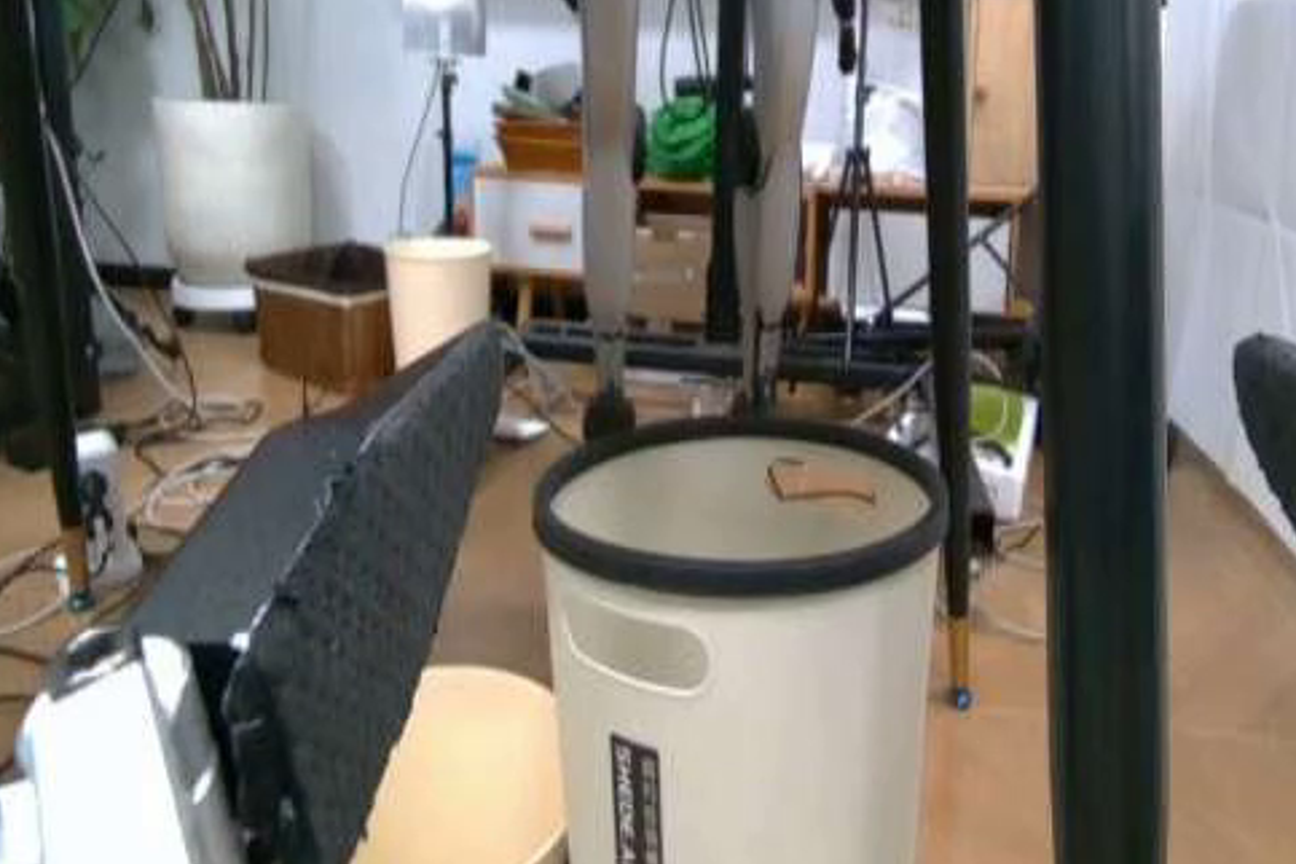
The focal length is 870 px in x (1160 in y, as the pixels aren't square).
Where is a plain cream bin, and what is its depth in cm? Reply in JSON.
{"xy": [741, 567], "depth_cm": 38.2}
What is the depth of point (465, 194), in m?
2.727
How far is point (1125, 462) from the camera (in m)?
0.345
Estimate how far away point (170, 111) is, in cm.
236.8
